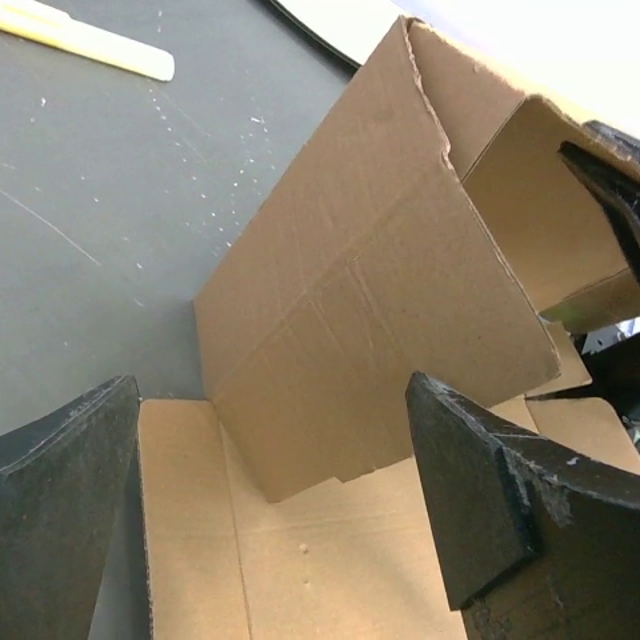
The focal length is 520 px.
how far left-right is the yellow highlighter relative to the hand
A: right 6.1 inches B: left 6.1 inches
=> B: left 6.1 inches
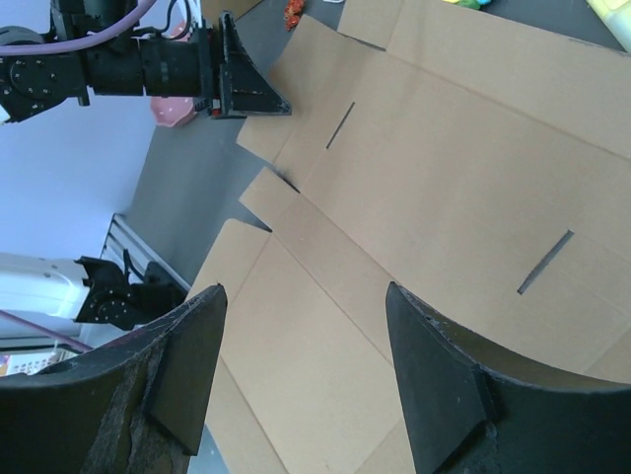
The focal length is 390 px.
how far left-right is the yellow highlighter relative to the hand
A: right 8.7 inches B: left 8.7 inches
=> A: right 8.7 inches
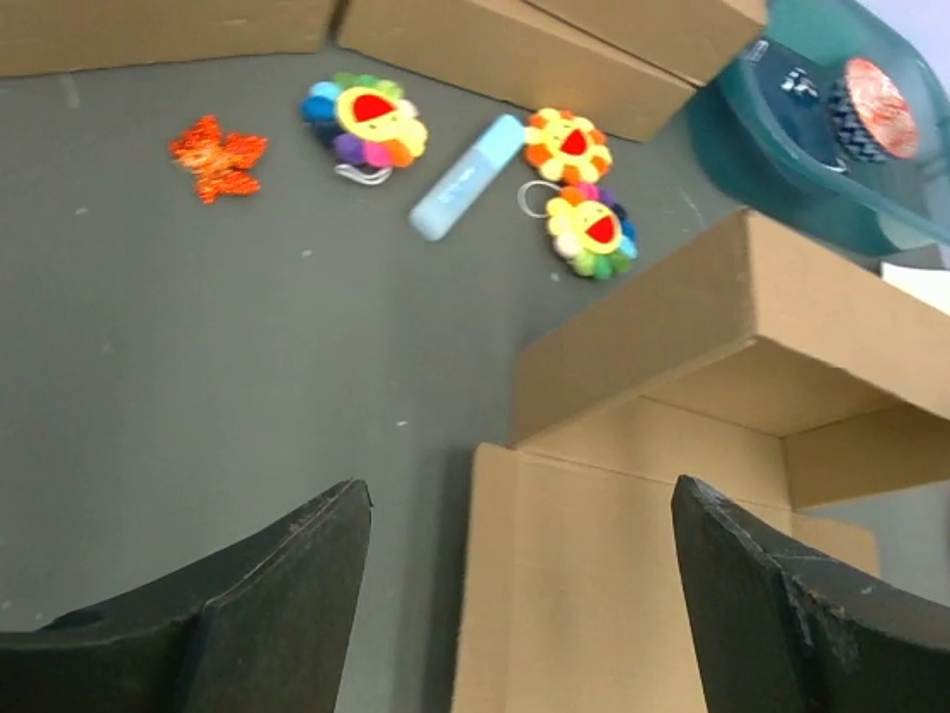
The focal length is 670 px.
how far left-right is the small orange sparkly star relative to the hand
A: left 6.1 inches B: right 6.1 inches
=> A: left 6.1 inches
